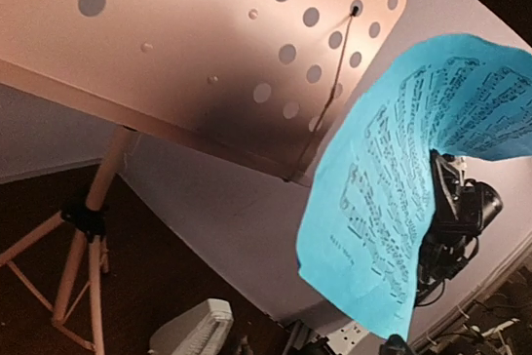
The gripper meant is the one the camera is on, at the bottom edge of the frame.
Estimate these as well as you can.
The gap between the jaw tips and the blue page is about 0.077 m.
